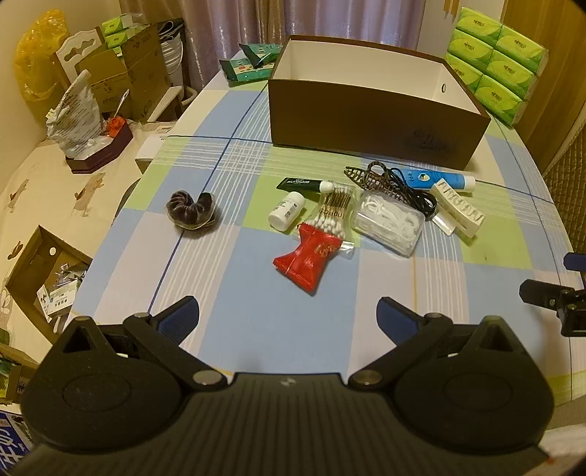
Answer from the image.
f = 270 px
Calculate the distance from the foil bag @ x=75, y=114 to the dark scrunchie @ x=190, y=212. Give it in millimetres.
That's roughly 973 mm.
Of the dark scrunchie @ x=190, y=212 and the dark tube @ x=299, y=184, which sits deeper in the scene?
The dark tube.
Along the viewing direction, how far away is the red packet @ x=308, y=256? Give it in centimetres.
Depth: 28.4 cm.
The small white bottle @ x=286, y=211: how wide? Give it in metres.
Roughly 0.027 m.
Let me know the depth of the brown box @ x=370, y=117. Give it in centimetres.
Roughly 35.8 cm.
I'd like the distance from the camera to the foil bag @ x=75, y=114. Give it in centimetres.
Looks like 76.2 cm.
